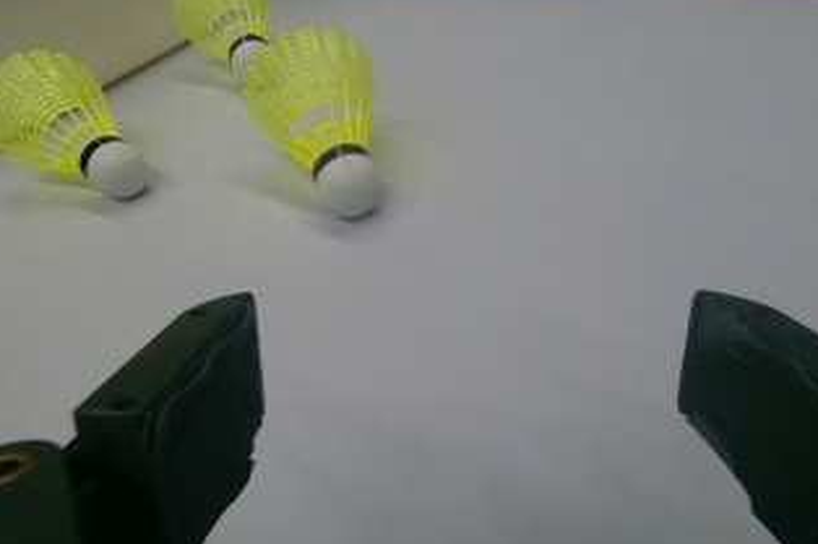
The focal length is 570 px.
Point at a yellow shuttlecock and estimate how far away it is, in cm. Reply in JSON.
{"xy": [42, 115], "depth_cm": 26.8}
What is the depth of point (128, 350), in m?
0.206
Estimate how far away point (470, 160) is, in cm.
26.6
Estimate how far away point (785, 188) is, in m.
0.224
